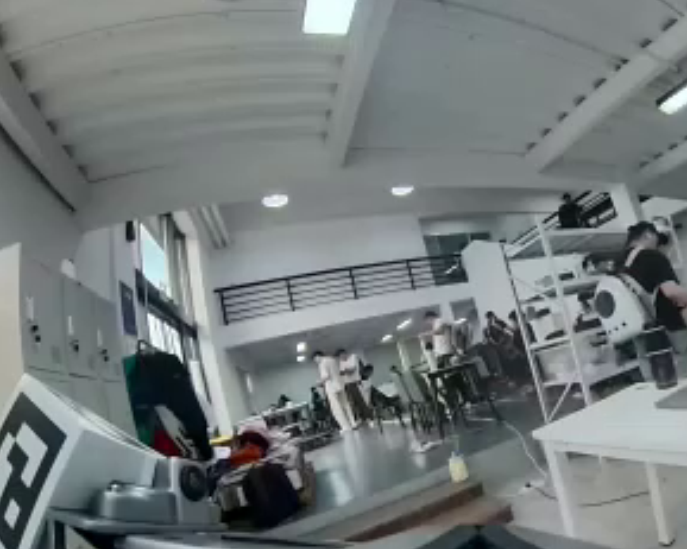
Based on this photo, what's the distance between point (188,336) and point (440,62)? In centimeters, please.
612.9 centimeters.
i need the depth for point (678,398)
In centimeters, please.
68.3 centimeters.
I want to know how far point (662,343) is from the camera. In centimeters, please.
87.3 centimeters.
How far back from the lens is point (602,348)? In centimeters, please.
223.5 centimeters.
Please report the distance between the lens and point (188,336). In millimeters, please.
6745 millimeters.
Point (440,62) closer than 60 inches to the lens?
No.
